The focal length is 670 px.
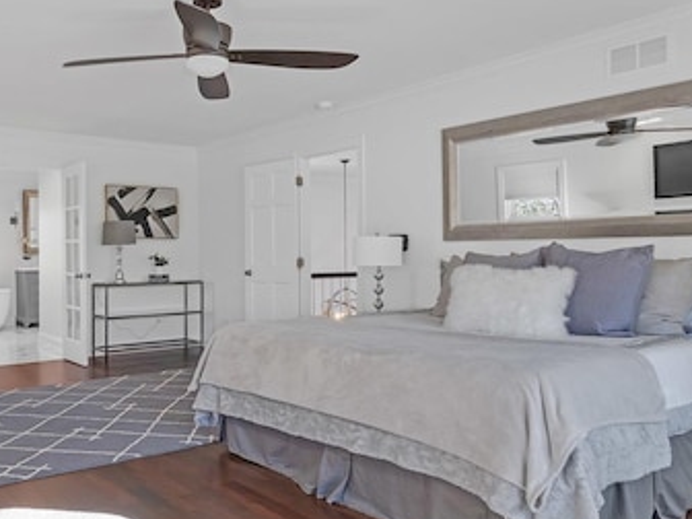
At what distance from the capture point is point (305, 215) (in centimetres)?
658

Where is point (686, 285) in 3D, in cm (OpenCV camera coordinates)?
(166, 13, 363)

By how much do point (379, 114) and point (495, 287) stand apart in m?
2.33

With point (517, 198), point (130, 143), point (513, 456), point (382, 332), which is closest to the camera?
point (513, 456)

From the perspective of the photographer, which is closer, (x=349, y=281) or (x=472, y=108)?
(x=472, y=108)

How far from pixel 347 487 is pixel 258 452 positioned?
25.7 inches

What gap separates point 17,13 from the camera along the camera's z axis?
3331 mm

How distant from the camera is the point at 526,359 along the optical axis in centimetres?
260

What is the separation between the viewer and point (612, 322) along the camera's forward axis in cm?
355

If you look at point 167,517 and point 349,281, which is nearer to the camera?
point 167,517

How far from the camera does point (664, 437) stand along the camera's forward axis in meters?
2.74

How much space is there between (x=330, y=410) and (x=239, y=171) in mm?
4601

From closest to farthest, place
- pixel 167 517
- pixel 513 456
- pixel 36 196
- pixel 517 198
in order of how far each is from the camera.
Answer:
pixel 513 456
pixel 167 517
pixel 517 198
pixel 36 196

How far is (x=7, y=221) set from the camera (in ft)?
30.8

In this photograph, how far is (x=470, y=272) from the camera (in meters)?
3.91

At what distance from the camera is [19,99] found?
5126mm

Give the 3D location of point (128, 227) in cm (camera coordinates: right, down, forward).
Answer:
(-226, -33, 674)

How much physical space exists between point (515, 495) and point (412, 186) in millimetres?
3314

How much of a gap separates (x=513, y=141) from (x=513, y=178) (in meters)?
0.25

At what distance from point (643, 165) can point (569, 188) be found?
1.47 feet

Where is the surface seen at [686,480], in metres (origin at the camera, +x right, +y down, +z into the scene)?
(1.42, 0.94, 3.10)

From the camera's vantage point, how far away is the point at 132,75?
4.56 metres
